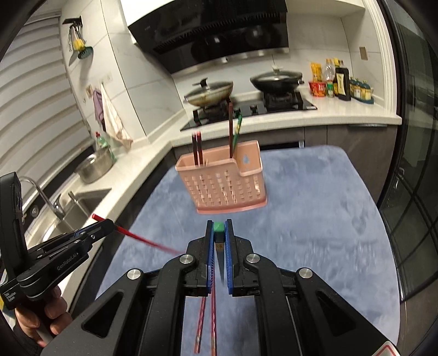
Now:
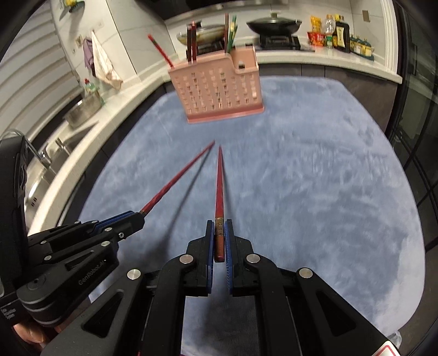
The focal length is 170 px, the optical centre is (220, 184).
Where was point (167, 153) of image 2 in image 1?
[180, 245]
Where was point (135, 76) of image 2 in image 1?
[144, 138]
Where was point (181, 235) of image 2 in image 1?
[196, 321]
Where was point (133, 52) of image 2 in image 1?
[141, 111]
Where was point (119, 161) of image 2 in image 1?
[135, 241]
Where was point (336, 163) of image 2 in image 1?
[324, 262]
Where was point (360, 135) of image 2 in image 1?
[354, 223]
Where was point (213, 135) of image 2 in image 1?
hidden
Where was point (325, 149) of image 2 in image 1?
[317, 248]
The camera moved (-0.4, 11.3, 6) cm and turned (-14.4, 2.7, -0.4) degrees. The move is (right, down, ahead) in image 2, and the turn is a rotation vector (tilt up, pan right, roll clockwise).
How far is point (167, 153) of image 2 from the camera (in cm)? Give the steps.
Match in image 1: (180, 245)
Lens distortion: too large to triangulate
Depth ≈ 33.9 cm
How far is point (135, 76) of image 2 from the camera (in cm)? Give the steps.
Match in image 1: (144, 138)
Lens distortion: too large to triangulate
Depth ≈ 69.7 cm
